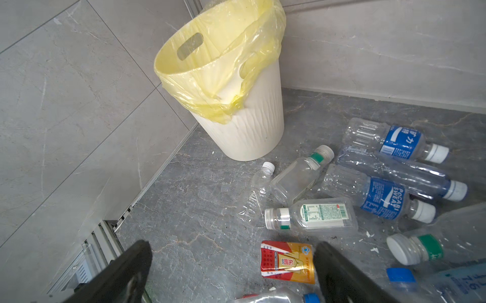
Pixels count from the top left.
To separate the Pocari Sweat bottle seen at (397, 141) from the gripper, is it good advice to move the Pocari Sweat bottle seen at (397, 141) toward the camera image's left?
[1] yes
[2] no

2

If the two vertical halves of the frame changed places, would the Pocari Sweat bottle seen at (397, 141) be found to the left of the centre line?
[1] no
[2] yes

2

